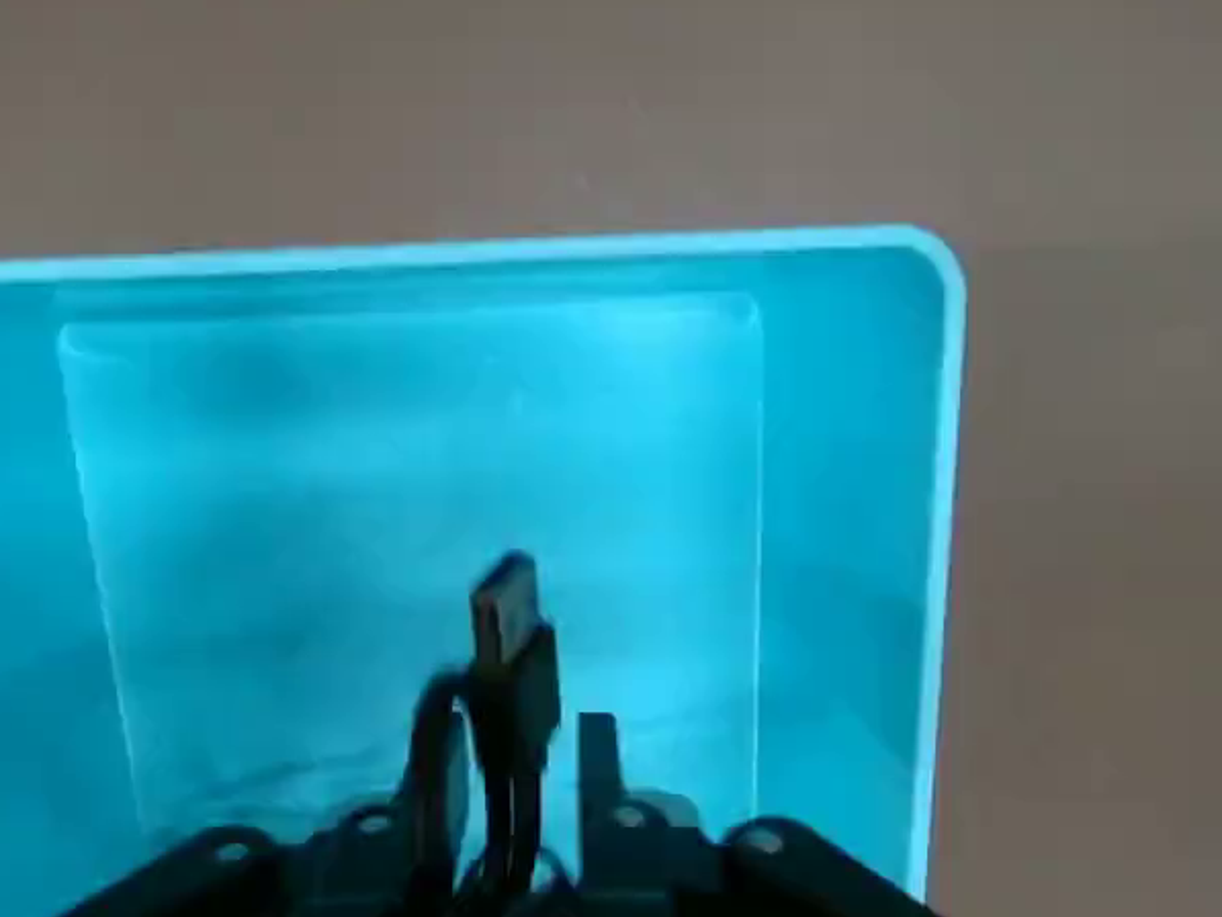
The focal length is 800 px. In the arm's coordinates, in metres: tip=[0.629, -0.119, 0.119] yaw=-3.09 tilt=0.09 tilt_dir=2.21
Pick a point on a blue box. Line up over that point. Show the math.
Blue box: pixel (426, 447)
Where the gripper would land: (526, 747)
Offset right in the picture ≈ -0.031 m
Offset up in the picture ≈ 0.043 m
Picture right, in the arm's axes = (cos(yaw), sin(yaw)) = (cos(-3.09), sin(-3.09)) = (-0.999, -0.052)
Picture up, in the arm's axes = (-sin(yaw), cos(yaw)) = (0.052, -0.999)
Move = offset right · picture right + offset up · picture up = -0.031 · (-0.999, -0.052) + 0.043 · (0.052, -0.999) = (0.033, -0.041) m
Target = tip + move = (0.629, -0.119) + (0.033, -0.041) = (0.662, -0.160) m
Length of the move = √(0.033² + (-0.041)²) = 0.053 m
Already lined up (within 0.02 m)? 0.053 ≥ 0.02, so no
